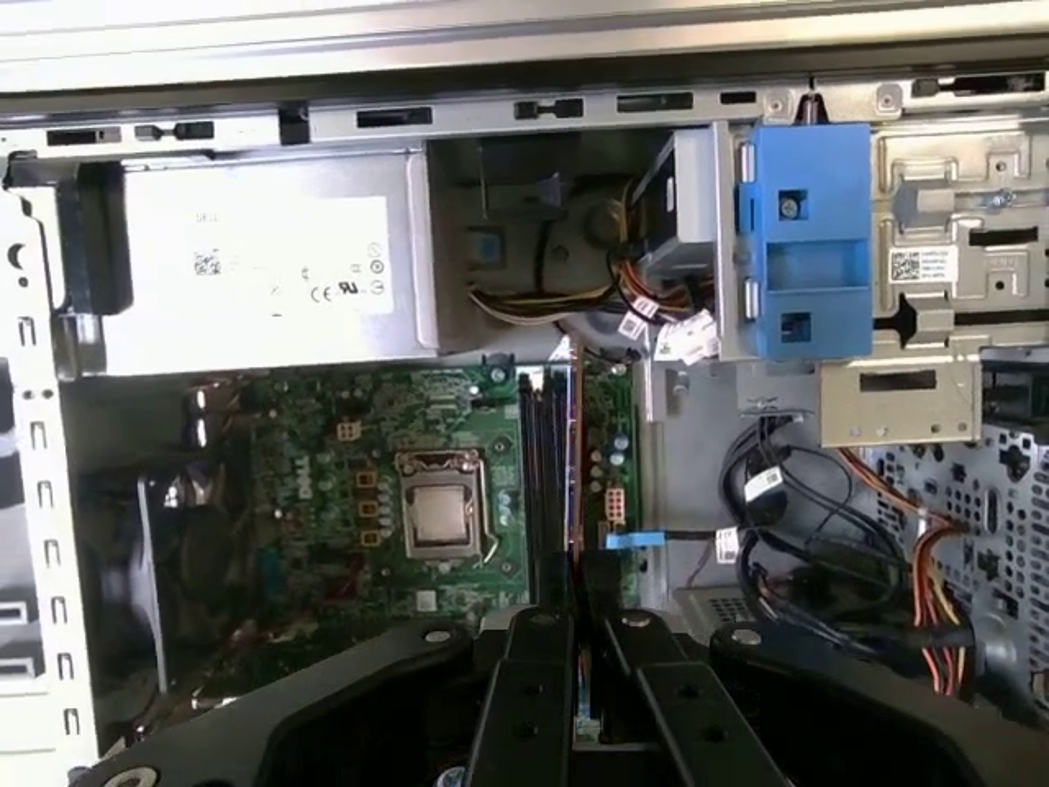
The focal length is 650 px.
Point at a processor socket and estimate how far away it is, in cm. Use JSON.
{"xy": [443, 482], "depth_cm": 39.1}
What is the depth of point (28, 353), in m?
0.233
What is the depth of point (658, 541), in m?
0.383
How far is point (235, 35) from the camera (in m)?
0.220
